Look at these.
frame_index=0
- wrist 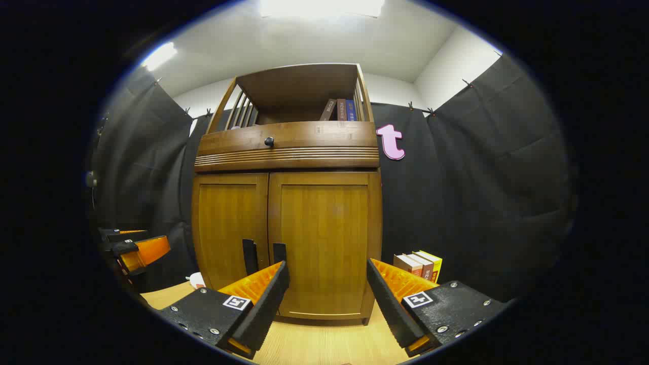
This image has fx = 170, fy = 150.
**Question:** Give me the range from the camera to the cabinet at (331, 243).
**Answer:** Around 37.9 centimetres

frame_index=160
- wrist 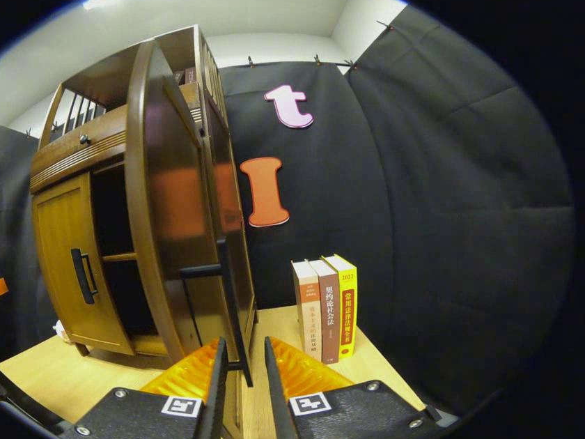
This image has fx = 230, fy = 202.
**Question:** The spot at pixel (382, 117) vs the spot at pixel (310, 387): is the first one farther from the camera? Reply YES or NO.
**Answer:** YES

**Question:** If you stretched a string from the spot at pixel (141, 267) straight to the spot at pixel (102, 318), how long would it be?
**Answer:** Around 52.2 centimetres

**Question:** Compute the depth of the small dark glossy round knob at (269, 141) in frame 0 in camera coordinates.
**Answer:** Around 40.4 centimetres

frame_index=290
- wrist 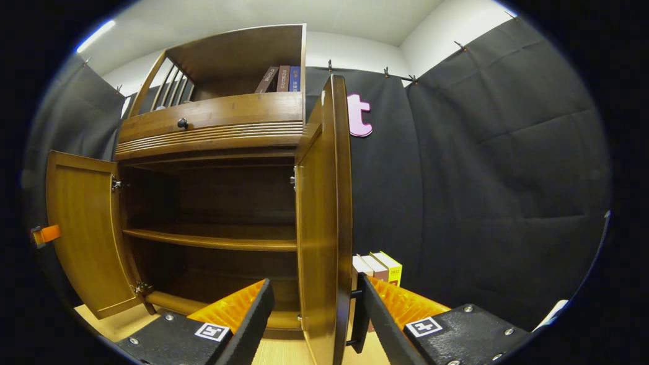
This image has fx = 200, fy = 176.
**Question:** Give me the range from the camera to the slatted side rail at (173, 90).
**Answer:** Around 63.3 centimetres

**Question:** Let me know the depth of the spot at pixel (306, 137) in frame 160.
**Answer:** Around 94.5 centimetres

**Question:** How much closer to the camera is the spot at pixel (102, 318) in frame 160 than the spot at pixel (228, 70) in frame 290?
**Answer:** 39.2 centimetres

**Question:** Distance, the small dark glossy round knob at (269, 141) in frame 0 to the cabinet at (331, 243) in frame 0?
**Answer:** Around 34.2 centimetres

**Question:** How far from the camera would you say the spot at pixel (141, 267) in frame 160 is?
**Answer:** Around 9.0 centimetres

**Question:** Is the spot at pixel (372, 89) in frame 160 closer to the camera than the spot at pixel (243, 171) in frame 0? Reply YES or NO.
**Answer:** NO

